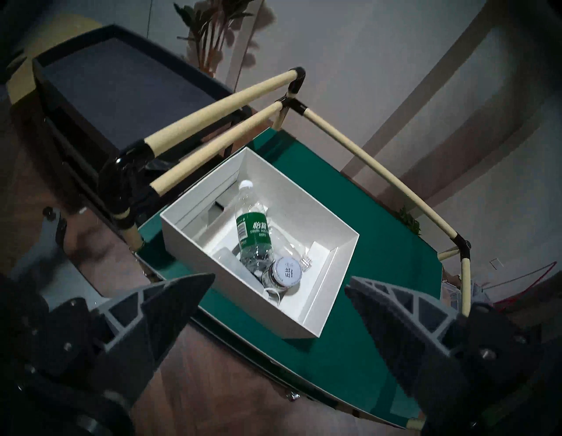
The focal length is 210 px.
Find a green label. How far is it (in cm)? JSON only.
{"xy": [252, 230], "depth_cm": 39.0}
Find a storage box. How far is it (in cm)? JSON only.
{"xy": [198, 227], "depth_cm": 40.8}
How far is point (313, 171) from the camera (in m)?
0.68
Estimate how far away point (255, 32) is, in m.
1.58
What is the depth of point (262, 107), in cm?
200.6
